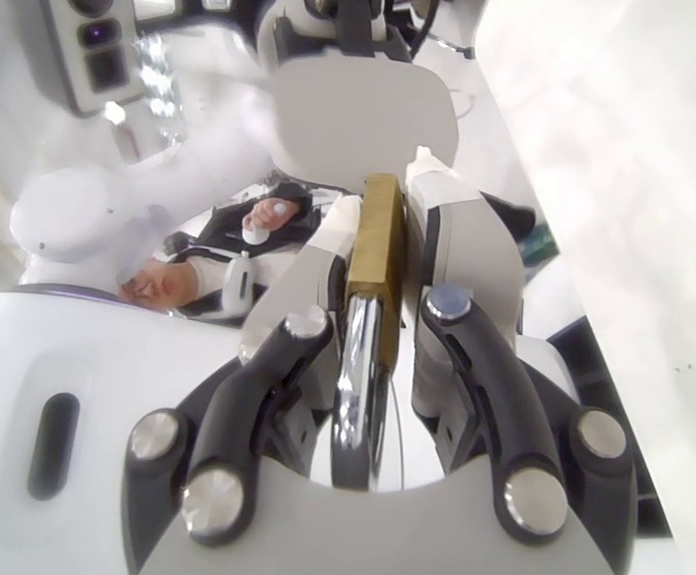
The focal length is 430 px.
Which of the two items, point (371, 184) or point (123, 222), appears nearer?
point (371, 184)

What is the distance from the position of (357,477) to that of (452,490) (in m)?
0.024

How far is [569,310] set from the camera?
0.716 metres

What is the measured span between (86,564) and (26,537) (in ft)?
0.140

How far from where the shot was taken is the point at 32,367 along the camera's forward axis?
338 millimetres

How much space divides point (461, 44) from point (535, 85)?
1.752 m

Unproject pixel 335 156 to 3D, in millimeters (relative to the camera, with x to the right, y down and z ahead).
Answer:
(-4, -39, 126)

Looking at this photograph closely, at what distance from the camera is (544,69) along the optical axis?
37.0cm

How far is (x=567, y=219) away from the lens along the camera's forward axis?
359 mm

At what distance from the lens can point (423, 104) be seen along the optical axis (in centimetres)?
13.6

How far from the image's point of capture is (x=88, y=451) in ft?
1.109

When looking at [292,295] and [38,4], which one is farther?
[38,4]

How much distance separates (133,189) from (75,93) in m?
0.361

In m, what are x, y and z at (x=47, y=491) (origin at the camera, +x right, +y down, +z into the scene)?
(-0.201, 0.136, 0.319)

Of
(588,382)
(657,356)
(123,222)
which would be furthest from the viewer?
(588,382)

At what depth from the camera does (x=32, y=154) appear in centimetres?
390.0

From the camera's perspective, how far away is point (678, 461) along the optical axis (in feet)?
0.874

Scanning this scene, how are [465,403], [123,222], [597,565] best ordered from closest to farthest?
1. [597,565]
2. [465,403]
3. [123,222]

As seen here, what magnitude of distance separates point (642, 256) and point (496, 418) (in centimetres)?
28.0

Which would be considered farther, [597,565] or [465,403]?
[465,403]

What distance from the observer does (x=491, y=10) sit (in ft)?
1.512

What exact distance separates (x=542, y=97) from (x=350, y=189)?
0.349 metres

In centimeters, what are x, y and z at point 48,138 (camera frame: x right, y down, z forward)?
(-278.4, -135.6, 396.3)
